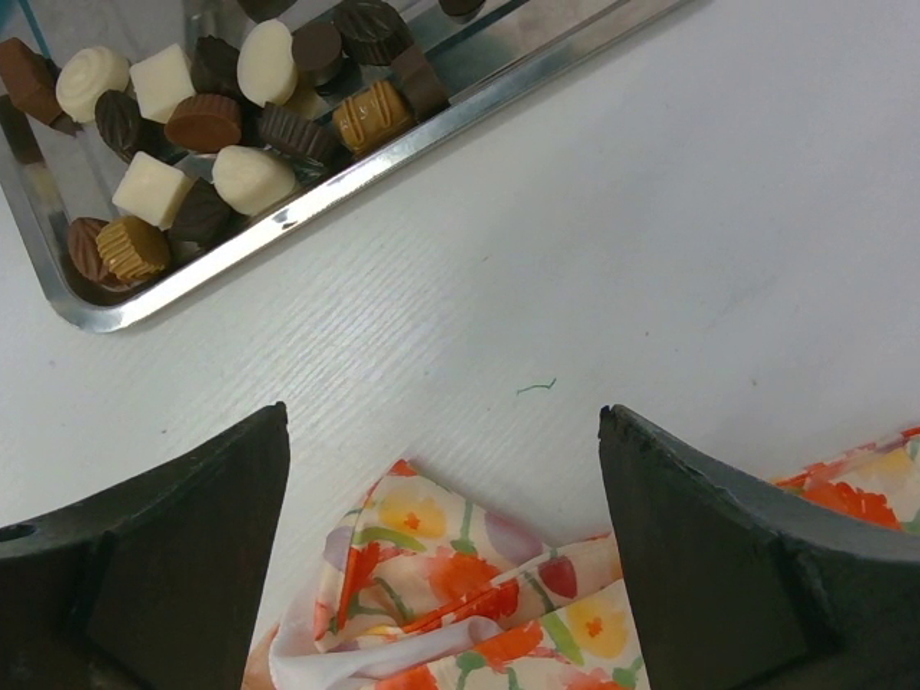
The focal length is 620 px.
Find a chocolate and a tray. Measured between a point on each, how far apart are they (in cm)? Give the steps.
Chocolate: at (423, 89), depth: about 25.9 cm
Tray: at (499, 53), depth: about 27.2 cm
Offset across the image: about 3.9 cm
Depth offset = 27.2 - 25.9 = 1.3 cm
Total distance = sqrt(offset across the image^2 + depth offset^2) = sqrt(3.9^2 + 1.3^2) = 4.1 cm
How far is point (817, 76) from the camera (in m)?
0.25
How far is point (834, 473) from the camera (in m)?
0.23
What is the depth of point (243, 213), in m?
0.28
